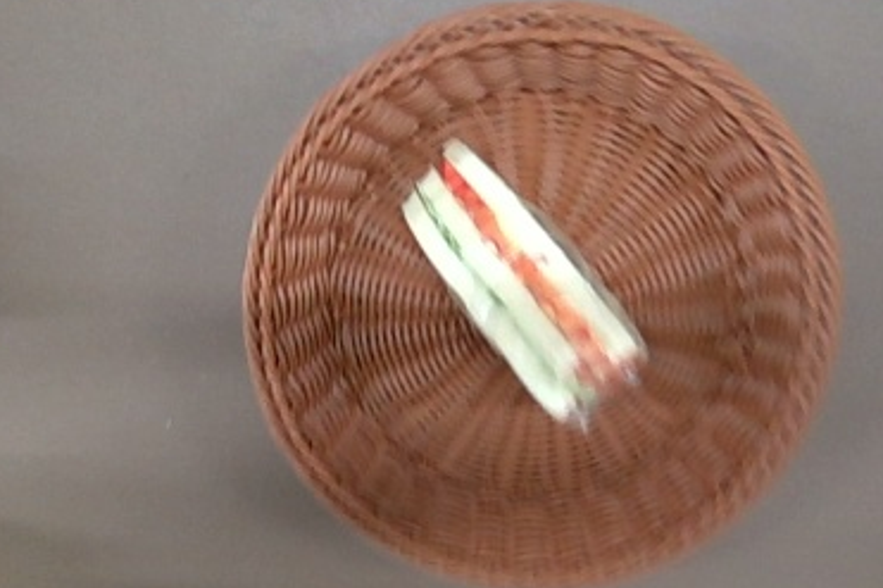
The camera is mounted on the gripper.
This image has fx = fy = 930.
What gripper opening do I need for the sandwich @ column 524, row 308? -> 5.4 cm.
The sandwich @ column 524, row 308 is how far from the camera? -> 40.9 cm.
